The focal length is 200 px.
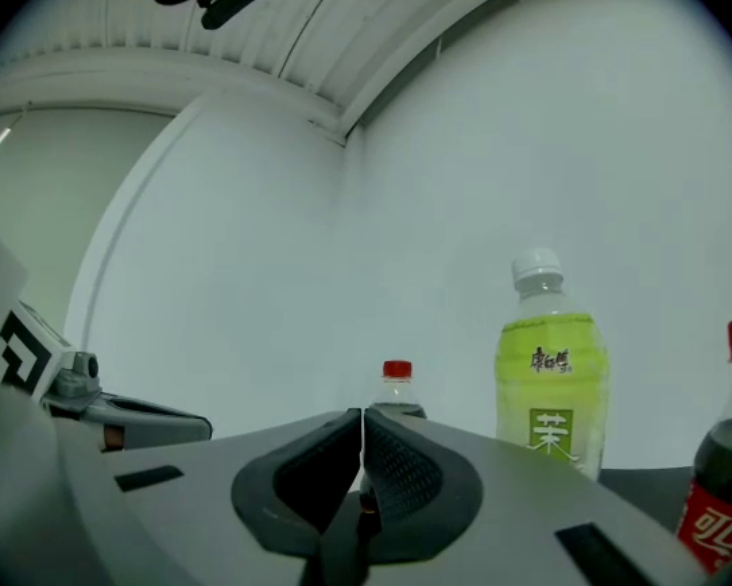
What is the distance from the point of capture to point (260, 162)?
881 millimetres

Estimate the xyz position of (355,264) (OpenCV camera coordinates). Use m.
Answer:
(-0.045, -0.120, 0.851)

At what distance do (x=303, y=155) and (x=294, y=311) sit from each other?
3.028 ft

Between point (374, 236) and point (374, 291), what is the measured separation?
0.242 meters

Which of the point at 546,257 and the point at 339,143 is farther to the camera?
the point at 339,143

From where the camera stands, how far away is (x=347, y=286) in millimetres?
843

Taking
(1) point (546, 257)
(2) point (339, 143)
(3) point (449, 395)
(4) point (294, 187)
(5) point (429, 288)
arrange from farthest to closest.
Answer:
(2) point (339, 143)
(4) point (294, 187)
(5) point (429, 288)
(3) point (449, 395)
(1) point (546, 257)

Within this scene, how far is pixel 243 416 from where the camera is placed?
57.8cm

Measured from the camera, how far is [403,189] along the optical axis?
74.4 cm

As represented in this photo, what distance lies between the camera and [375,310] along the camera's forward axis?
2.267 feet

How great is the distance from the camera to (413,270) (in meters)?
0.607

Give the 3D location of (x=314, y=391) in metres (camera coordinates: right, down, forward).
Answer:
(-0.206, 0.395, 0.746)

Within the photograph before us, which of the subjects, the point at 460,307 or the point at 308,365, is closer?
the point at 460,307

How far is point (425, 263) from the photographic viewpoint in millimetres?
578

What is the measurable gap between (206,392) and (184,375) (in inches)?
3.88

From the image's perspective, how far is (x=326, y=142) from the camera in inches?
47.10

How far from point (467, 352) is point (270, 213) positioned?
0.929 metres

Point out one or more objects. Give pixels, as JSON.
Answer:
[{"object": "green bottle", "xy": [552, 375]}]
